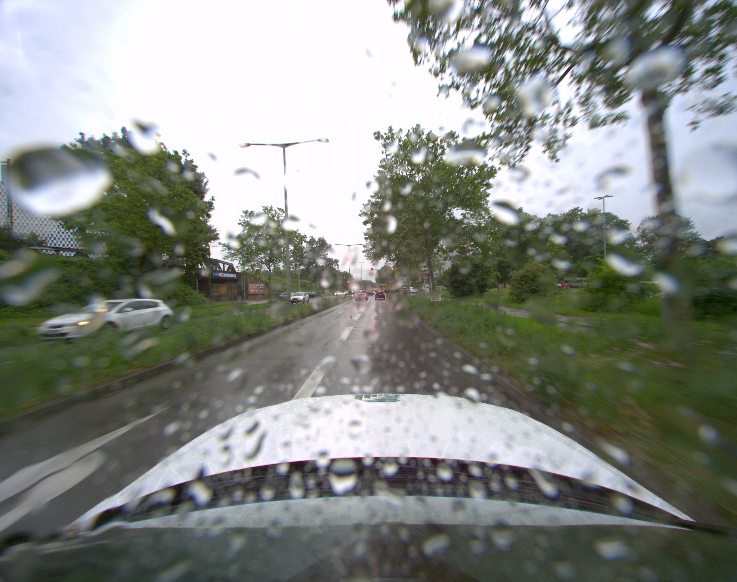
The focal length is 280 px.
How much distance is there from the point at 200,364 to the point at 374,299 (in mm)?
39153

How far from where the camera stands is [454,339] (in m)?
7.28

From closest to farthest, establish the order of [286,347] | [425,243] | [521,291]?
[286,347]
[425,243]
[521,291]

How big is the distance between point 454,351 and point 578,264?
12425 millimetres

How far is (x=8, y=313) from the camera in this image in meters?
18.7

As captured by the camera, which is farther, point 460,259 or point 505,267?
point 505,267

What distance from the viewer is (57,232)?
69.2 m

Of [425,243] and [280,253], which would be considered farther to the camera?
[280,253]

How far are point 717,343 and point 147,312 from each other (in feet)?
54.8

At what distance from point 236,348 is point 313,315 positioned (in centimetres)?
970

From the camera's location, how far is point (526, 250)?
68017 millimetres

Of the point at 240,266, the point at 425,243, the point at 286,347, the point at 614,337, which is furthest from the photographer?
the point at 240,266

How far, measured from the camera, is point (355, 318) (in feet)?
48.4

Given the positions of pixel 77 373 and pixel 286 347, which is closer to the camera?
pixel 77 373

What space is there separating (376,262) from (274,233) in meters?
18.9

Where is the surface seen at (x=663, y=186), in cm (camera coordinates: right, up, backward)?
(391, 137, -372)

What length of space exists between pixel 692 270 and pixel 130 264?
38.0m

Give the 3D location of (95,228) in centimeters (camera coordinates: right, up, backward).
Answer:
(-1547, 332, -1532)

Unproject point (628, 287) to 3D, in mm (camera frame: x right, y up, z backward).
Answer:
(11837, 87, -12828)

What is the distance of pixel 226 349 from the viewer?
740cm

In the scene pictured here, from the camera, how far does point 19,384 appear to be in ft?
13.0

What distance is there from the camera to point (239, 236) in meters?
37.9

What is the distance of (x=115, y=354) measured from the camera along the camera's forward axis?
18.1 feet
